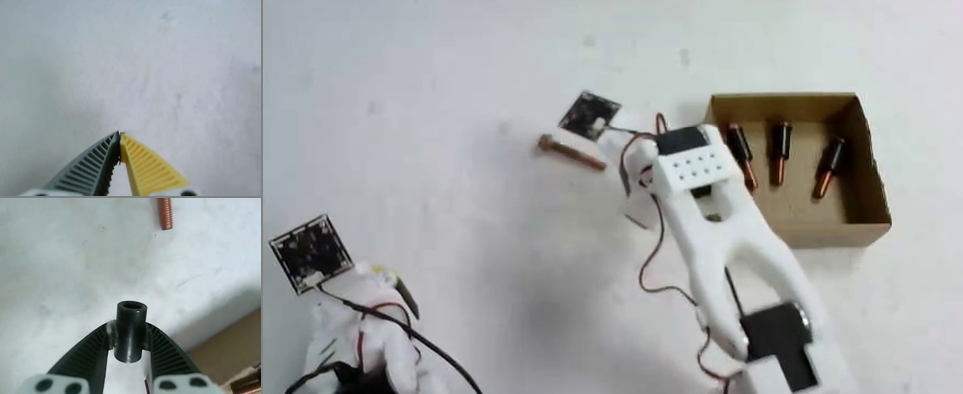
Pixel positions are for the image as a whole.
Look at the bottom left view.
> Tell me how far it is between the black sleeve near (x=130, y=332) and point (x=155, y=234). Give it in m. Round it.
Measured in 3D, the distance from the black sleeve near (x=130, y=332) to point (x=155, y=234) is 0.08 m.
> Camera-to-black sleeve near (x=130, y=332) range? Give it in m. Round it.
The black sleeve near (x=130, y=332) lies at roughly 0.12 m from the camera.
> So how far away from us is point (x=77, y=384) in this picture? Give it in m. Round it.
Point (x=77, y=384) is at a depth of 0.07 m.
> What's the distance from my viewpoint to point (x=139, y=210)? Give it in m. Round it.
From the viewpoint of this photo, point (x=139, y=210) is 0.15 m away.
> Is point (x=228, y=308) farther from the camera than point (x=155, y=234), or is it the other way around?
Of point (x=228, y=308) and point (x=155, y=234), the more distant from the viewpoint is point (x=228, y=308).
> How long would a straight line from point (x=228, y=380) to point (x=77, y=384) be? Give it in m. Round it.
The real-world distance between point (x=228, y=380) and point (x=77, y=384) is approximately 0.11 m.
